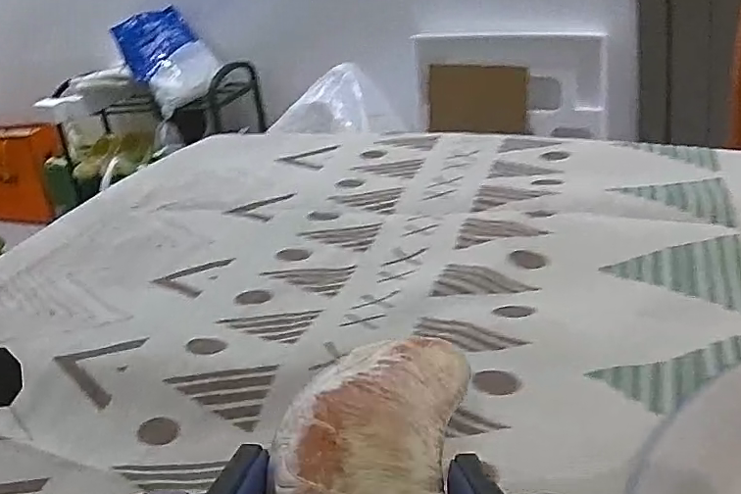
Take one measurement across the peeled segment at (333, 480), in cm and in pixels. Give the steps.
Real size ~ 2.9 cm
Edge pixels: (272, 478), (442, 486)
Apparent size = sqrt((442 - 272)**2 + (486 - 478)**2) = 170 px
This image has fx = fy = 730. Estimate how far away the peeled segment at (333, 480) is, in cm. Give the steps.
Depth = focal length * real size / apparent size = 730 * 2.9 / 170 = 12.5 cm
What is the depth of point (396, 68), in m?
1.769
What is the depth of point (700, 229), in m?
0.351
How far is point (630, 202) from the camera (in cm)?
38.5
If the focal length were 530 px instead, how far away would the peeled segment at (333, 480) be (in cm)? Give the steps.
Depth = focal length * real size / apparent size = 530 * 2.9 / 170 = 9.0 cm
